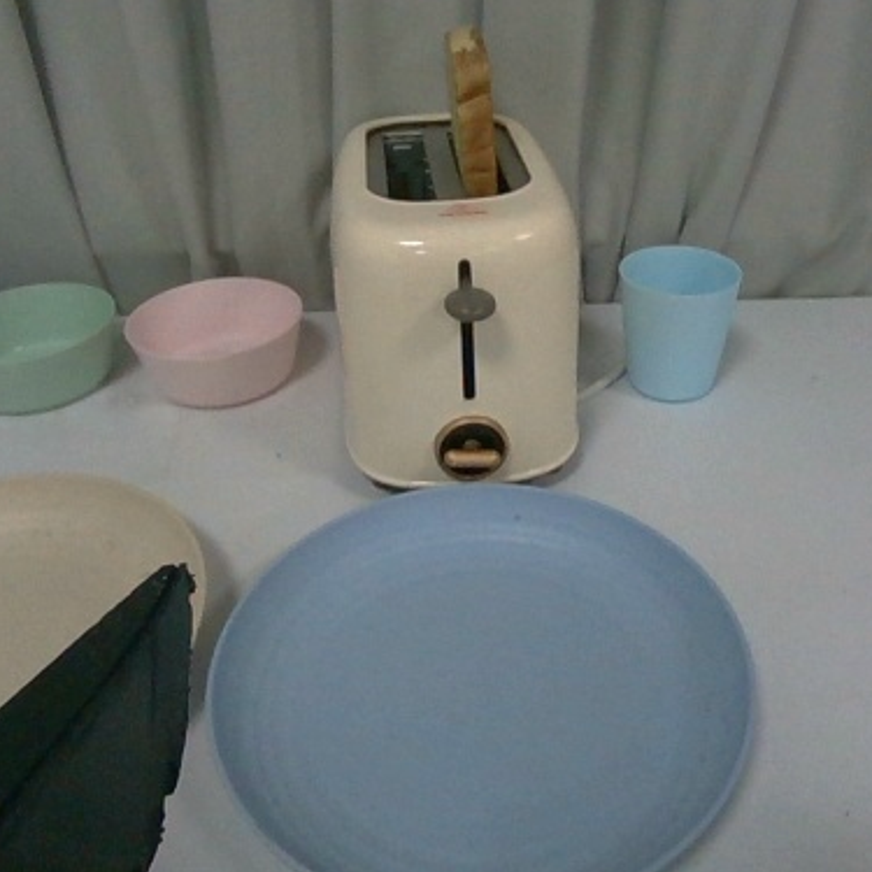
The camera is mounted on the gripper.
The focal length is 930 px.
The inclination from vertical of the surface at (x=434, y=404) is 5°.
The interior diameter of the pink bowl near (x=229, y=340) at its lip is 10.3cm.
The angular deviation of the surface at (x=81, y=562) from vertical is 85°.
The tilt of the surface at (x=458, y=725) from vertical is 89°.
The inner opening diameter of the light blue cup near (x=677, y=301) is 6.5cm.
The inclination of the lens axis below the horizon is 36°.
